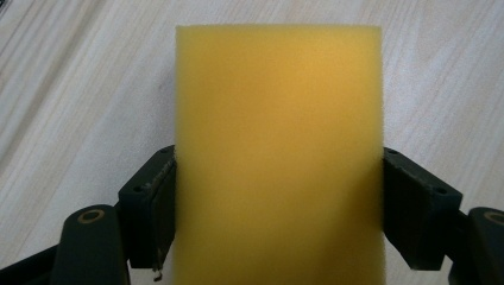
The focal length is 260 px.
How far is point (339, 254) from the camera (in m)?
0.077
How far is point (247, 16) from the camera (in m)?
0.121
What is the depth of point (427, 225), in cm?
6.5
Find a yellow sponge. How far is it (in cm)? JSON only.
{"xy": [278, 150], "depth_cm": 7.5}
